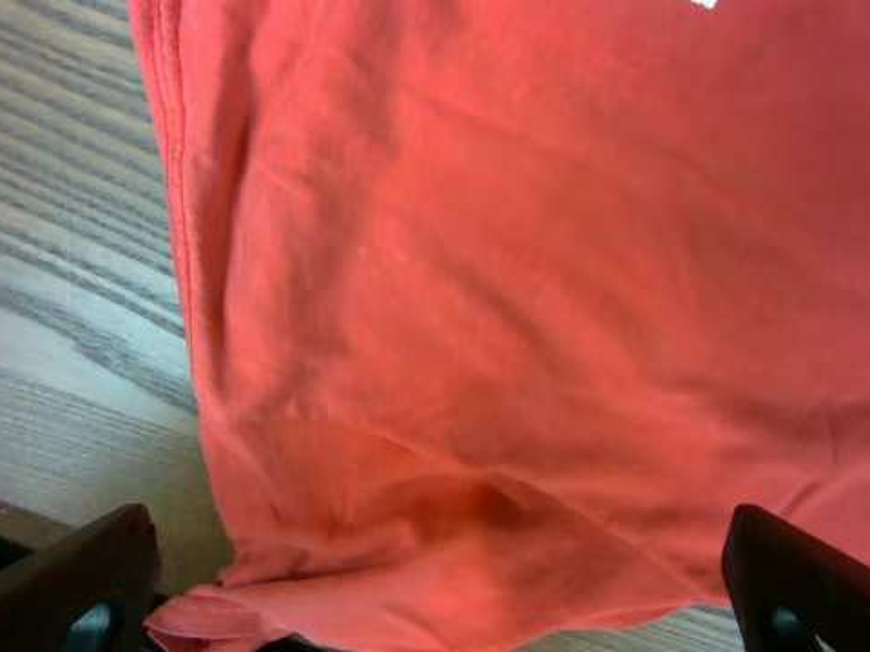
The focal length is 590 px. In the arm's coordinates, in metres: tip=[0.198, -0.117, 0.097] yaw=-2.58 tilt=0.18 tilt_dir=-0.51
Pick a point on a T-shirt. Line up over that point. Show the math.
T-shirt: pixel (599, 241)
Spot straight below the gripper: (469, 330)
Offset right in the image ≈ 0.040 m
Offset up in the image ≈ 0.032 m
Image right, in the arm's axes = (cos(yaw), sin(yaw)) = (cos(-2.58), sin(-2.58)) = (-0.846, -0.533)
Image up, in the arm's axes = (-sin(yaw), cos(yaw)) = (0.533, -0.846)
Move = offset right × image right + offset up × image up = 0.040 × (-0.846, -0.533) + 0.032 × (0.533, -0.846) = (-0.017, -0.048) m
Target = tip + move = (0.198, -0.117) + (-0.017, -0.048) = (0.181, -0.165) m
Distance to move = √((-0.017)² + (-0.048)²) = 0.051 m
Lined up already (within 0.02 m)? 0.051 ≥ 0.02, so no
